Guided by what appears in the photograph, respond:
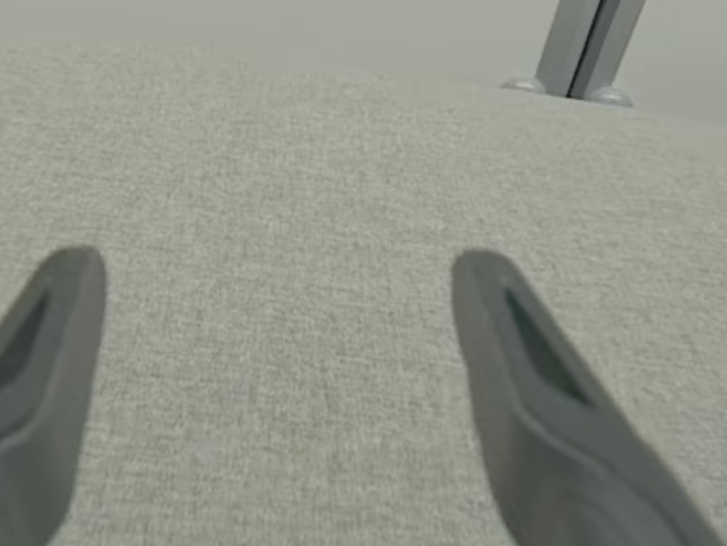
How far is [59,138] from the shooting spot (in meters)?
0.313

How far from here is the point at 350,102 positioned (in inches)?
14.87

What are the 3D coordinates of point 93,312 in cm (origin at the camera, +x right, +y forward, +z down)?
(-2.9, 9.8, 0.4)

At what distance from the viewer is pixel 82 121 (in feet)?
1.065

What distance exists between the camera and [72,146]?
310mm

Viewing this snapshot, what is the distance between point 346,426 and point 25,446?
151 millimetres

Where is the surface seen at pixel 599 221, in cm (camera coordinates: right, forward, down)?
(8.0, 32.3, -1.8)

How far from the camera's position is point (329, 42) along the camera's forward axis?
697mm

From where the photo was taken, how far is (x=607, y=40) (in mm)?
717

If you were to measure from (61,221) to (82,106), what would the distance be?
0.079m

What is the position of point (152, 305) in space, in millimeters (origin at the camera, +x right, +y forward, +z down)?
(-57, 250, 8)

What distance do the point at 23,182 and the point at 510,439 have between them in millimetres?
241

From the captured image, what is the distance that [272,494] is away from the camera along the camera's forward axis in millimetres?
210

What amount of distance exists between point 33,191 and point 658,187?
0.222m

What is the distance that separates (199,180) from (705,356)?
163 mm

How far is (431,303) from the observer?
0.270 m

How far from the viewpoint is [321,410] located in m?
0.231
